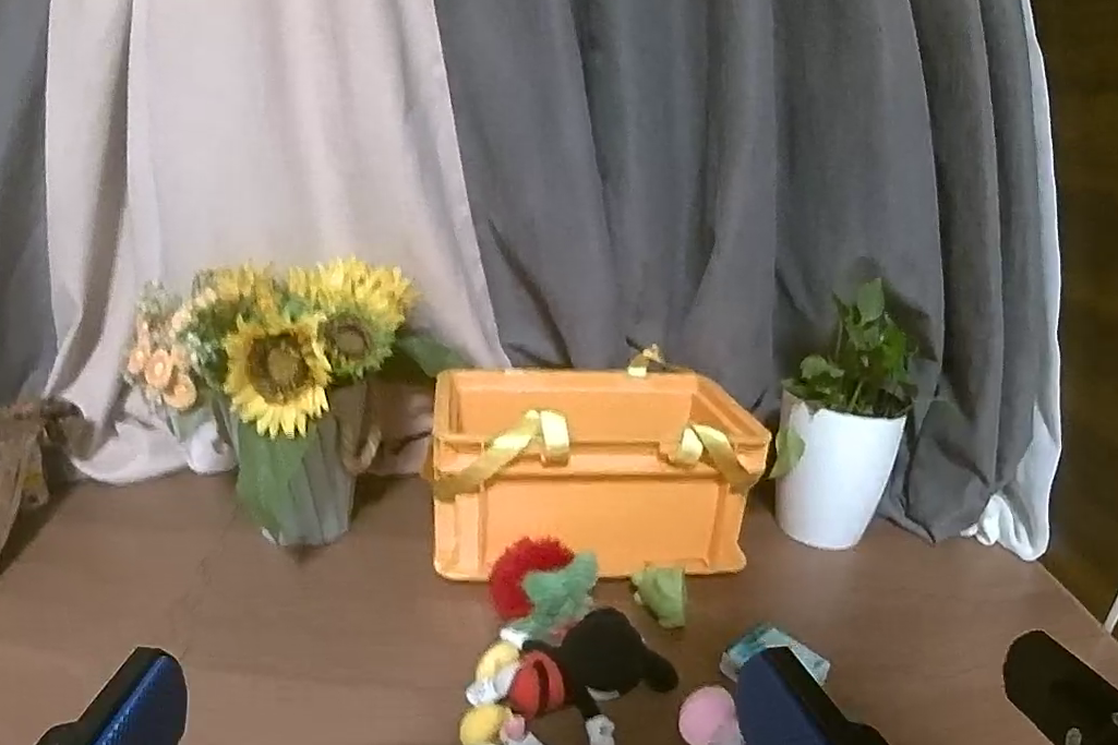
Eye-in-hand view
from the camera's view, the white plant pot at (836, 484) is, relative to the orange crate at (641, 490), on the right.
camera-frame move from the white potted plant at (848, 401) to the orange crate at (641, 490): 24.7 cm left, 8.6 cm down and 5.4 cm back
